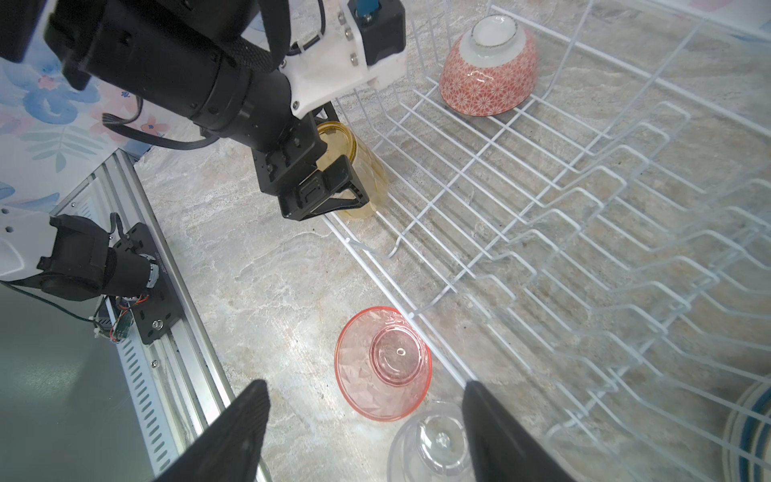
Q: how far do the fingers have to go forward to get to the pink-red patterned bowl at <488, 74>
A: 286 mm
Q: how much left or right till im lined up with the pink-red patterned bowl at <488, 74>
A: Right 143 mm
